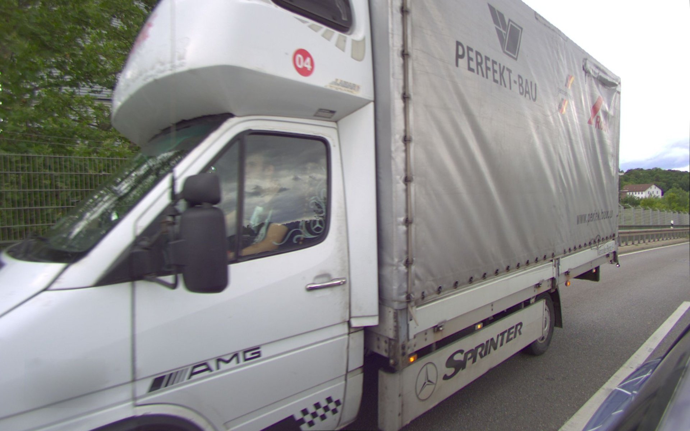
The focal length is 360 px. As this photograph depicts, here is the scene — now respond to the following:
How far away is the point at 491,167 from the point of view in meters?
2.55

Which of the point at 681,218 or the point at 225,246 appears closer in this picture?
the point at 225,246

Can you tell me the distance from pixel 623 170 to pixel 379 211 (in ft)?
15.8

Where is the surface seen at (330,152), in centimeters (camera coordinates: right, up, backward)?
(-7, 37, -232)

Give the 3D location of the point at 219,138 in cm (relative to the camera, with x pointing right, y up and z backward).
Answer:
(-69, 40, -203)

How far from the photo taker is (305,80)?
151cm

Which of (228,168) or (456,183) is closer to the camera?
(228,168)

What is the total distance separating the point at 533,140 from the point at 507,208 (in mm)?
673

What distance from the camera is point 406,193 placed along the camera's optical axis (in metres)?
2.09

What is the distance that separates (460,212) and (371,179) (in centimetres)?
67

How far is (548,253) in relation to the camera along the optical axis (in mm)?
3379

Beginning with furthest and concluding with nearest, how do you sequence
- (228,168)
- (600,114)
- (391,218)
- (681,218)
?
(681,218)
(600,114)
(391,218)
(228,168)

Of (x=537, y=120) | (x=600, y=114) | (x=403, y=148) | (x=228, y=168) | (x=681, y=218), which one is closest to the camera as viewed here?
(x=228, y=168)

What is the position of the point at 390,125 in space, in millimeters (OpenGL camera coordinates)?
(290, 476, -2051)

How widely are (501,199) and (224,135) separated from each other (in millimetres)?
1946

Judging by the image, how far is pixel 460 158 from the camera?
84.8 inches

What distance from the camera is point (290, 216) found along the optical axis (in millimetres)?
1856

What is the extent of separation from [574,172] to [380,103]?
2819 millimetres

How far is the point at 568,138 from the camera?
355 cm

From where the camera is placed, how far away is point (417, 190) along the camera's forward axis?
1967mm

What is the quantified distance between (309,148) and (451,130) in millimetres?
833

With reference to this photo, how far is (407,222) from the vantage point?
2.04 m

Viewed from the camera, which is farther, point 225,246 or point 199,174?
point 225,246
